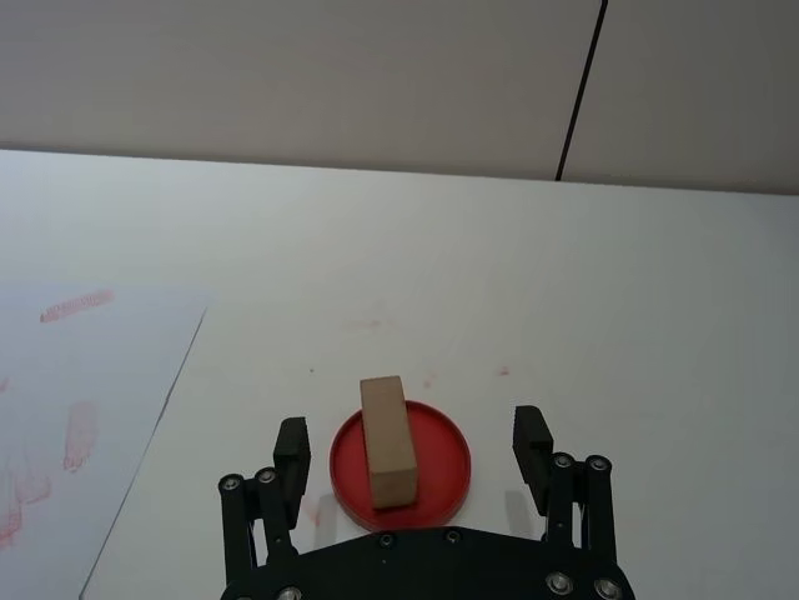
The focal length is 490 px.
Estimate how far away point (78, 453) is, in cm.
23.8
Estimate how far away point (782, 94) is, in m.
0.41
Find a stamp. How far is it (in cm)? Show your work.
Pixel: (386, 439)
Edges: (382, 376), (397, 508)
Size in the image = √((397 - 382)² + (508 - 376)²) = 133 px
Physical size ≈ 5.9 cm
Distance from the camera = focal length · physical size / size in the image = 490 · 5.9 / 133 = 21.7 cm
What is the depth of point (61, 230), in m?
0.35
